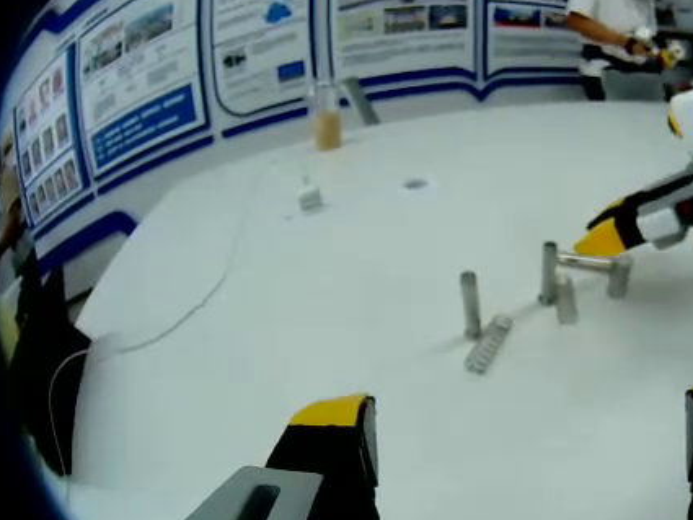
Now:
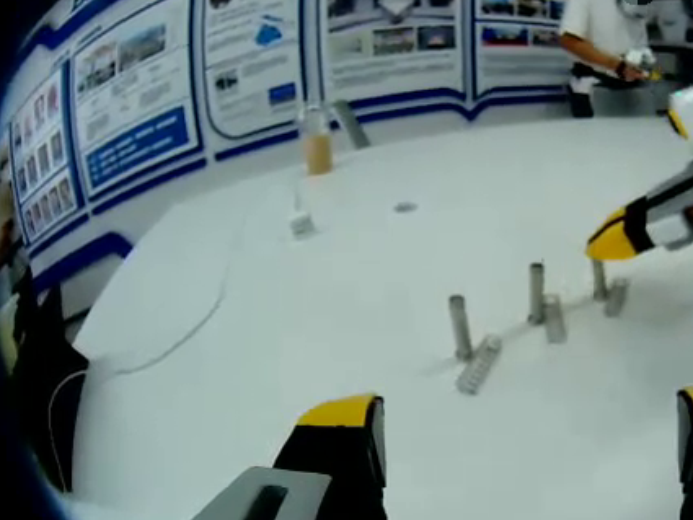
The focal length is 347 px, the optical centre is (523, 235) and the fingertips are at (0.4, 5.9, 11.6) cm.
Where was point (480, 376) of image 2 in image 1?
[489, 356]
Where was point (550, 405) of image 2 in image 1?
[559, 387]
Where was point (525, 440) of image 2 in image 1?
[533, 423]
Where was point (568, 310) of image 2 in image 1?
[579, 291]
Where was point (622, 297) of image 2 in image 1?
[625, 279]
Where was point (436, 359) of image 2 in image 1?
[444, 337]
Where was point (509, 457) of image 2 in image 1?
[516, 439]
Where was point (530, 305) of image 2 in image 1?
[542, 284]
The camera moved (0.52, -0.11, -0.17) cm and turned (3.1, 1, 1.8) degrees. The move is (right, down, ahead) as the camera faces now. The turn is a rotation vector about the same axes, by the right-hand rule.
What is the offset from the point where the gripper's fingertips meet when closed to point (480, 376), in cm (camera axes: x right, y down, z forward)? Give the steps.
In image 1: (489, 356)
Lens distortion: small
Without the rotation = (489, 356) rotated by (-3.1, -1, -1.8) degrees = (486, 379)
Disparity in x = 486 - 480 = 6 px, too small to triangulate
Depth ≈ 24.4 cm
Right of the camera ≈ -3.3 cm
Down from the camera ≈ 10.7 cm
From the fingertips = (right, down, depth) - fingertips = (-3.3, 10.7, 24.4) - (0.4, 5.9, 11.6) = (-3.7, 4.8, 12.8) cm
Would the fingertips close on that exact spot? no
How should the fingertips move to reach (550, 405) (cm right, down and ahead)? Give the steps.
In image 1: (559, 387)
Lens distortion: too large to triangulate
Depth ≈ 22.1 cm
Right of the camera ≈ 1.9 cm
Down from the camera ≈ 11.9 cm
From the fingertips = (right, down, depth) - fingertips = (1.9, 11.9, 22.1) - (0.4, 5.9, 11.6) = (1.5, 6.0, 10.5) cm
Would the fingertips close on that exact spot? no
